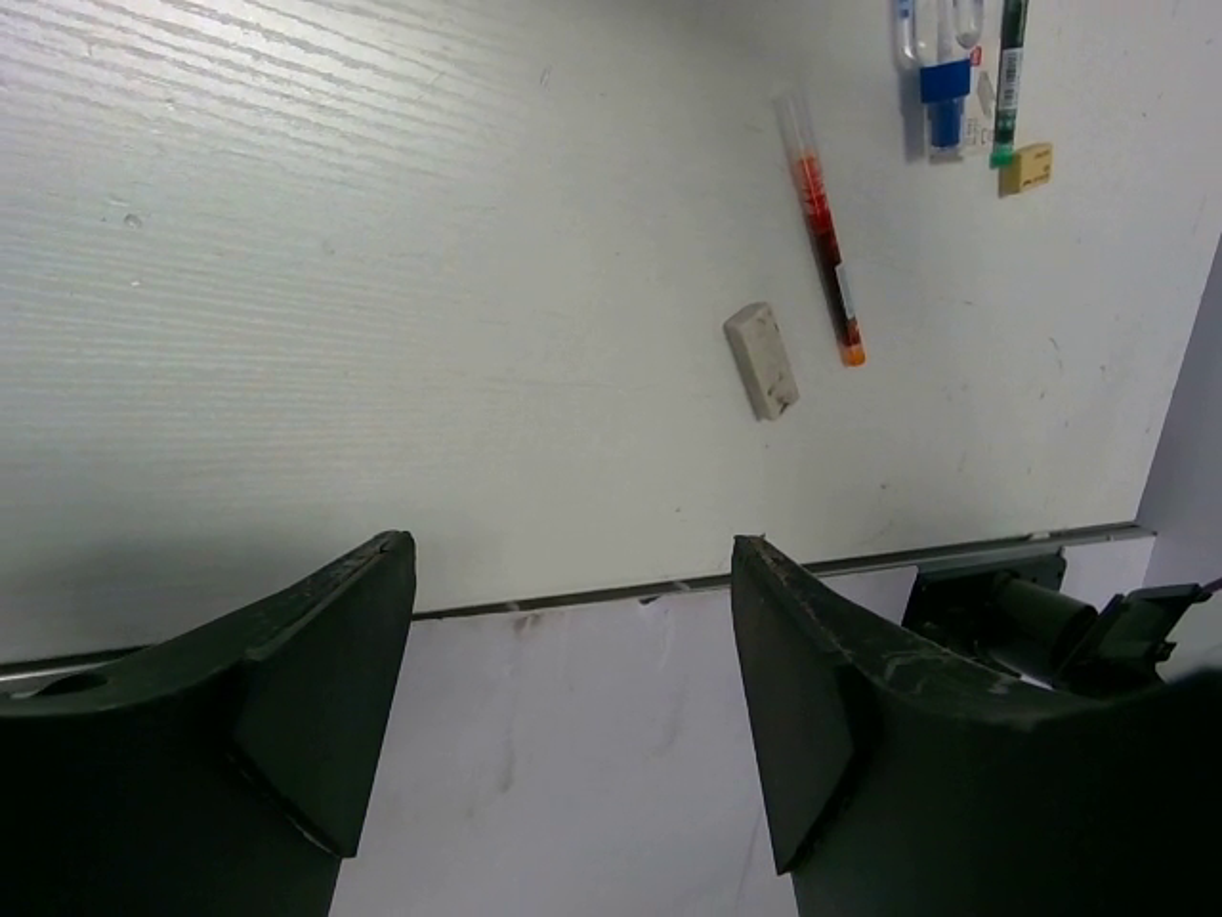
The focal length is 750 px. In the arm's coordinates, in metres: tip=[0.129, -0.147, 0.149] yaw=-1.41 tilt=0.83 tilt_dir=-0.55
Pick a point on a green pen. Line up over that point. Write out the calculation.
Green pen: at (1009, 77)
Spot straight below the gripper: (348, 420)
Offset right in the image ≈ 0.361 m
Offset up in the image ≈ 0.146 m
Image right, in the arm's axes = (cos(yaw), sin(yaw)) = (cos(-1.41), sin(-1.41)) = (0.160, -0.987)
Image up, in the arm's axes = (-sin(yaw), cos(yaw)) = (0.987, 0.160)
Move = offset right × image right + offset up × image up = 0.361 × (0.160, -0.987) + 0.146 × (0.987, 0.160) = (0.202, -0.333) m
New position = tip + move = (0.129, -0.147) + (0.202, -0.333) = (0.331, -0.480) m
Distance to move = √(0.202² + (-0.333)²) = 0.389 m
Lined up before moving (within 0.02 m)? 0.389 ≥ 0.02, so no
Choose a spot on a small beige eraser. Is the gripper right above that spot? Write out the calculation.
Small beige eraser: at (1032, 167)
Spot straight below the gripper: (348, 420)
Offset right in the image ≈ 0.388 m
Offset up in the image ≈ 0.101 m
Image right, in the arm's axes = (cos(yaw), sin(yaw)) = (cos(-1.41), sin(-1.41)) = (0.160, -0.987)
Image up, in the arm's axes = (-sin(yaw), cos(yaw)) = (0.987, 0.160)
Move = offset right × image right + offset up × image up = 0.388 × (0.160, -0.987) + 0.101 × (0.987, 0.160) = (0.162, -0.367) m
New position = tip + move = (0.129, -0.147) + (0.162, -0.367) = (0.291, -0.514) m
Distance to move = √(0.162² + (-0.367)²) = 0.401 m
Lined up (within 0.02 m)? 0.401 ≥ 0.02, so no
